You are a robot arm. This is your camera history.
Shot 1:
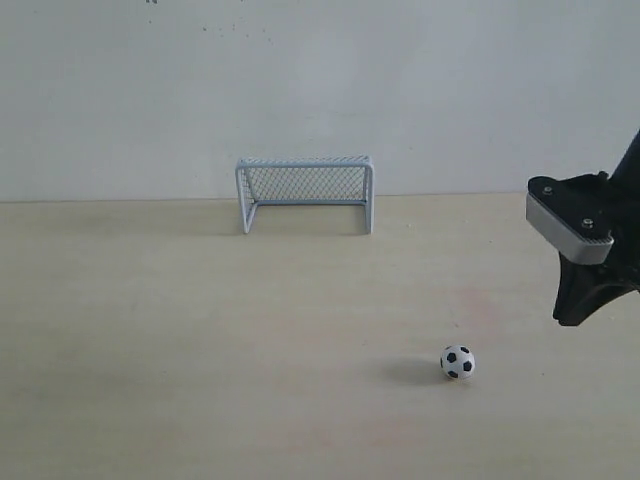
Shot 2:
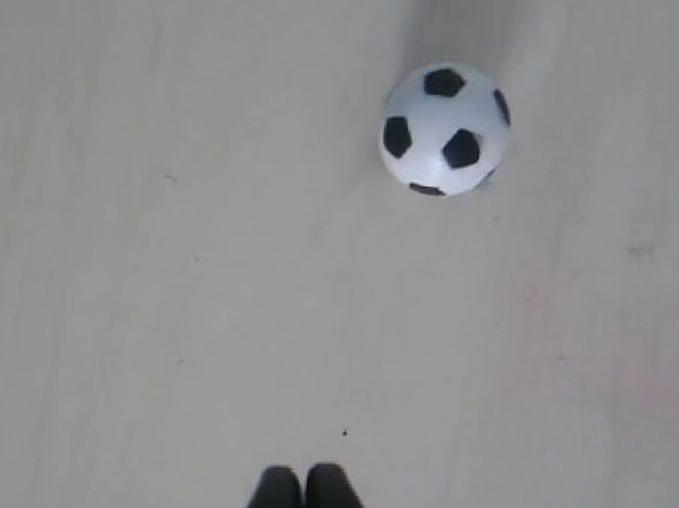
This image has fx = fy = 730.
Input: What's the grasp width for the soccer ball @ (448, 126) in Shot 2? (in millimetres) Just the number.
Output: 34
